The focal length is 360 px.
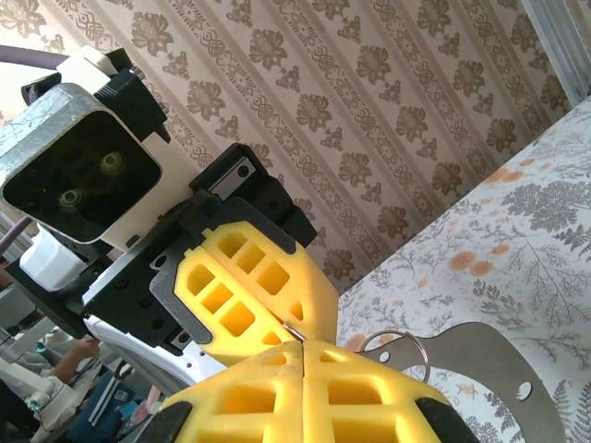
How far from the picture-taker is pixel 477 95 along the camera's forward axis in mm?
706

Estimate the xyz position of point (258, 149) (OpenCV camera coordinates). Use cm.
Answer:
(-7.4, -13.4, 66.9)

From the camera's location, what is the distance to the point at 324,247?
0.734 metres

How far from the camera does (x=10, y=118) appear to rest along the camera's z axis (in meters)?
0.591

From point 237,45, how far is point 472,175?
1.724 feet

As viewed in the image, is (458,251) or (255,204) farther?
(458,251)

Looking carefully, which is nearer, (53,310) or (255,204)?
(255,204)

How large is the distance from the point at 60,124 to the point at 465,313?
0.467 m

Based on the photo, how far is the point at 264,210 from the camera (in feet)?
0.626

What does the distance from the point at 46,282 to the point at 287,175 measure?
16.45 inches

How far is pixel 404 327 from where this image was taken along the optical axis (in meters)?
0.503

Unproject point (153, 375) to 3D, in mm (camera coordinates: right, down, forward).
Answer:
(-287, 306, 710)

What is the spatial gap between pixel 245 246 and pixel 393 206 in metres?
0.632

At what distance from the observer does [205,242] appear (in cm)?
14.7

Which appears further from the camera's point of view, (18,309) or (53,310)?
(18,309)

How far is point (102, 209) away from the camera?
135mm

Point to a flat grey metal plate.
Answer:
(489, 362)

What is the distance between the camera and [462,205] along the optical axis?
0.651 metres
